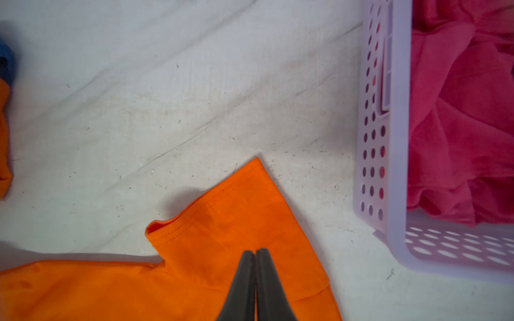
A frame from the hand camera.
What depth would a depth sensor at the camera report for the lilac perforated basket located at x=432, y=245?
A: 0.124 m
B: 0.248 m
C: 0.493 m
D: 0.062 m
A
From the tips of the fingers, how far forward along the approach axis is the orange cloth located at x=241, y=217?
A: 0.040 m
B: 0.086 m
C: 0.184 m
B
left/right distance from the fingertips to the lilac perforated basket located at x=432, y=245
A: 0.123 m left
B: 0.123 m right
B
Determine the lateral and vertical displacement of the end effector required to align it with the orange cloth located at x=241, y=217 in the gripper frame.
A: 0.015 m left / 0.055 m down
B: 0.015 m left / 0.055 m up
A
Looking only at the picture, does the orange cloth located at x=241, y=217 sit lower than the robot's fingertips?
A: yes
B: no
B
